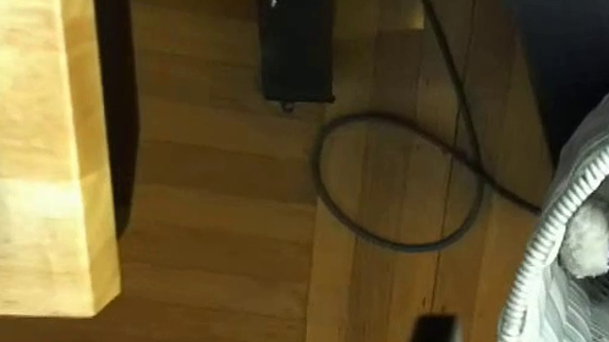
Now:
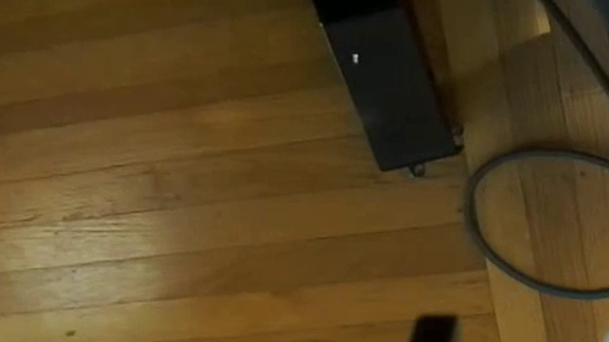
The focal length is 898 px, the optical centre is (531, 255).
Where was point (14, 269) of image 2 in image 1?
out of view
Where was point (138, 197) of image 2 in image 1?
hidden
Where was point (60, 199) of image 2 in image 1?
out of view
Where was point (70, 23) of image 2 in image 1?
out of view
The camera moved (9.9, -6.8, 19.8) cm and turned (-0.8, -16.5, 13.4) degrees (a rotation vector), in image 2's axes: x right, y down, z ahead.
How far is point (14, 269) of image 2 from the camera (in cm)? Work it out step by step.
Match in image 1: out of view, so can't triangulate
Estimated depth ≈ 105.8 cm
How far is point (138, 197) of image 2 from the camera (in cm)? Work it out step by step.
Match in image 1: hidden, so can't triangulate
Estimated depth ≈ 99.7 cm
